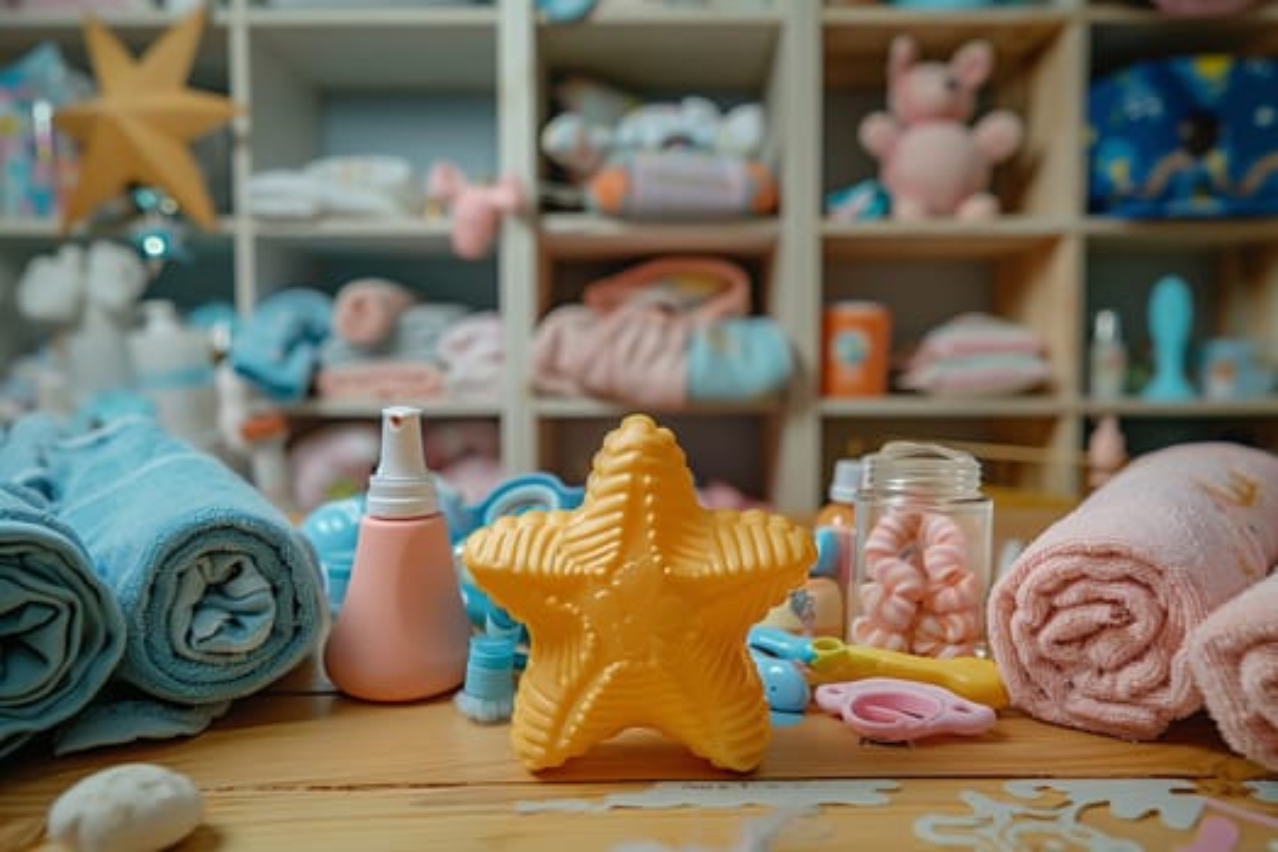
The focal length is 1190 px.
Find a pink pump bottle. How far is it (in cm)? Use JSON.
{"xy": [400, 583], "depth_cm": 54.9}
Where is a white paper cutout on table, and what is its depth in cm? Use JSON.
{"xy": [731, 794], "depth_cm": 46.7}
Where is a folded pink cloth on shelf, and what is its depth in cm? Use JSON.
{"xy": [636, 329], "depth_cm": 130.6}
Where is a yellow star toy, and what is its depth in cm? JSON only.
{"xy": [641, 607], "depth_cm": 47.7}
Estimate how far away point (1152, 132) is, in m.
1.279
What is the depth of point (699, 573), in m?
0.474
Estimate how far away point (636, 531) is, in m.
0.481
